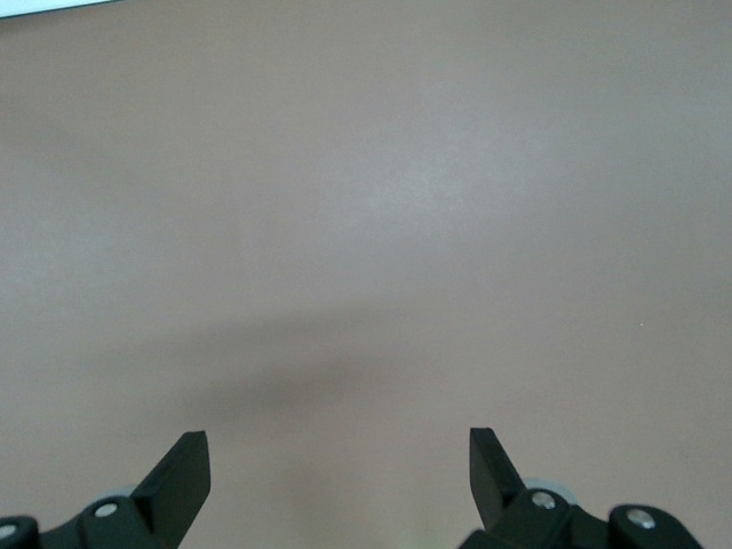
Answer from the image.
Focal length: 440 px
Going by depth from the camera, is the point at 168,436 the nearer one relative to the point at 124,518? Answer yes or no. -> No.
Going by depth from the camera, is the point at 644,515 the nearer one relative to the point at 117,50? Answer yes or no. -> Yes.
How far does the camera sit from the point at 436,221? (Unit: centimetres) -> 65.1
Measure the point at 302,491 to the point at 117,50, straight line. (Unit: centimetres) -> 71.2
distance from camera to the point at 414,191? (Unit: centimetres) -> 64.7
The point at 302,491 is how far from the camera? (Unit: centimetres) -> 68.8
